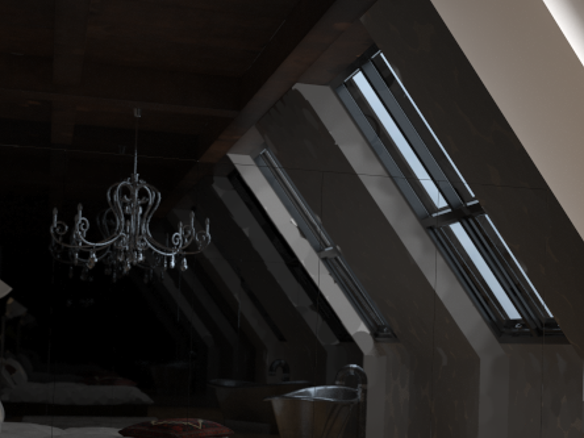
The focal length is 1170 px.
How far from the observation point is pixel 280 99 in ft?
20.8

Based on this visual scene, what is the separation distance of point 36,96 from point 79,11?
0.49 meters

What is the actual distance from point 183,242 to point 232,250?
0.83 feet

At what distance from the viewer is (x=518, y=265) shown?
6530 millimetres

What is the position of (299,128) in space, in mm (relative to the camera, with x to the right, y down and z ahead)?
(45, -485, 6352)

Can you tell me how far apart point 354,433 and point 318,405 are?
248mm

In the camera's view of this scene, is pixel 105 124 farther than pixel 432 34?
No

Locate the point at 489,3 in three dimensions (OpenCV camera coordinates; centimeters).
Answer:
(102, -111, 599)

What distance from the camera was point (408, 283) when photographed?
6.39 m

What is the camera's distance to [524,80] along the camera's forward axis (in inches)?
242

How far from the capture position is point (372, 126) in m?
6.44

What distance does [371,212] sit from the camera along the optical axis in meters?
6.39

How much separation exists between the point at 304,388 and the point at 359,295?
1.92 ft

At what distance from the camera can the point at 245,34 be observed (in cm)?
634

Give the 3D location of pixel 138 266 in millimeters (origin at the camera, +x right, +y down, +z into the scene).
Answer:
(-774, 246, 6110)

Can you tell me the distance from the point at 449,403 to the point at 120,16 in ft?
8.81

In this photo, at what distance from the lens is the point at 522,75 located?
6127 millimetres

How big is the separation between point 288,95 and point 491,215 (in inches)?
51.6

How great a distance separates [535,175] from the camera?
6608 millimetres
